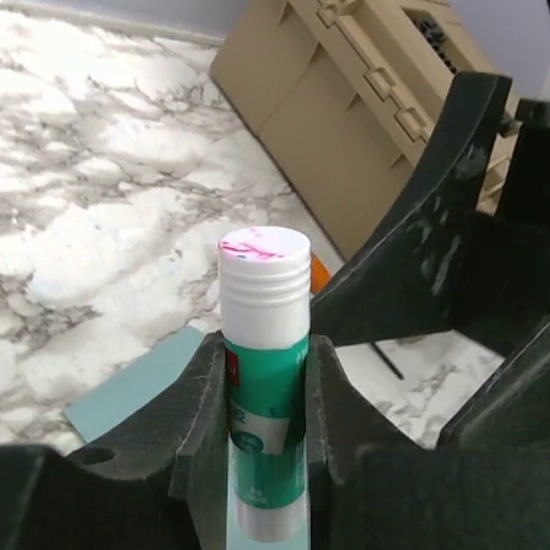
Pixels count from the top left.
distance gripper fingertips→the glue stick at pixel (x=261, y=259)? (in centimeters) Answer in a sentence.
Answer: The glue stick lies roughly 4.1 cm from the fingertips.
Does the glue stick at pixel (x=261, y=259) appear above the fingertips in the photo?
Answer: Yes.
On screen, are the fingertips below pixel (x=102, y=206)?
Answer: Yes.
